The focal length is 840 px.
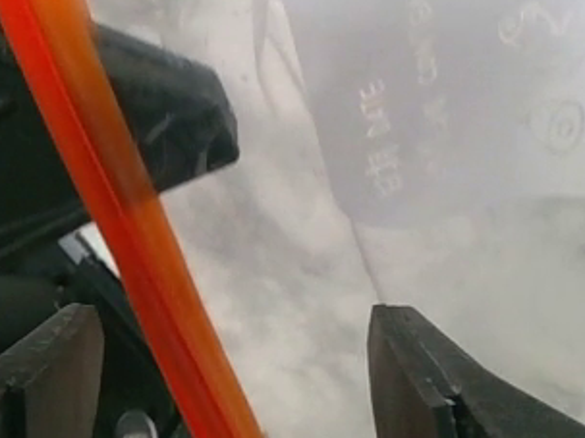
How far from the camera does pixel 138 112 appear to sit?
5.08 inches

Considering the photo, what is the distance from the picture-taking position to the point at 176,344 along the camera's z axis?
150mm

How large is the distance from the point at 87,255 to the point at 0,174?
332 millimetres

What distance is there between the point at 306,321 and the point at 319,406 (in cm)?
3.6

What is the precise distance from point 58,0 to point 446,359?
74 mm

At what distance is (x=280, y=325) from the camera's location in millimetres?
370

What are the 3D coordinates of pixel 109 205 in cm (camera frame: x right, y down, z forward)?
(-2.9, -0.2, 13.1)

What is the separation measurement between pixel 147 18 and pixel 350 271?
186 mm

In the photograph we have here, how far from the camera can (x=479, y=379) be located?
0.346 ft

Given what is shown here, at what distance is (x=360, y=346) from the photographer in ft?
1.13

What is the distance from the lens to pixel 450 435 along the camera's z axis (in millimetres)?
91

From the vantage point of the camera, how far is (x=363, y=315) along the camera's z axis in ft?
1.13

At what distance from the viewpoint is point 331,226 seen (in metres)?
0.36

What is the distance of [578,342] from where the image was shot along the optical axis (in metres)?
0.29

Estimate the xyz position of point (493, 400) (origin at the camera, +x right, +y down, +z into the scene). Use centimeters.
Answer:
(2.3, 2.1, 9.8)

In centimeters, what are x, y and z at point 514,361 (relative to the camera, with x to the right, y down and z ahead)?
(8.0, 5.2, 30.4)

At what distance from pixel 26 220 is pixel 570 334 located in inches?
8.40
